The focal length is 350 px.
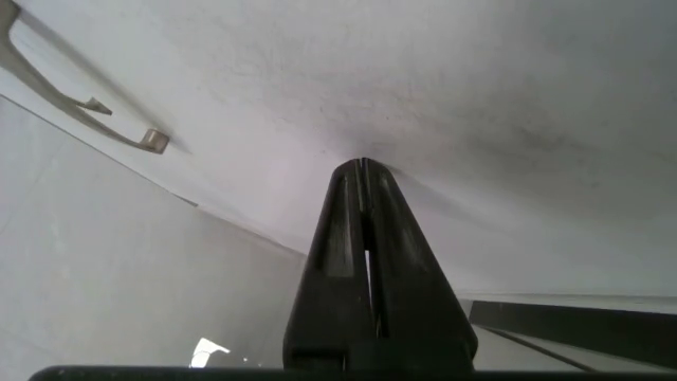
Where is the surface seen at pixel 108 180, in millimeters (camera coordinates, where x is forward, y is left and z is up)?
(902, 593, 19)

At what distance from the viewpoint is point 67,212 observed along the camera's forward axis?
88.4 cm

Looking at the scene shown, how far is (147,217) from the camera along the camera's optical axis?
34.25 inches

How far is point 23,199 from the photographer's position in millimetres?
902

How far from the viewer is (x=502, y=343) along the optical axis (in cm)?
77.4

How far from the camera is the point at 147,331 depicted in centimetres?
81.1

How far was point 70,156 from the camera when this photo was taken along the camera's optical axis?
3.042 feet

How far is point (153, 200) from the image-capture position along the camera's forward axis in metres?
0.881

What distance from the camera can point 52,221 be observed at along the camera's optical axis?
879mm

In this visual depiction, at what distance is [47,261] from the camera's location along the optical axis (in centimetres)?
85.3
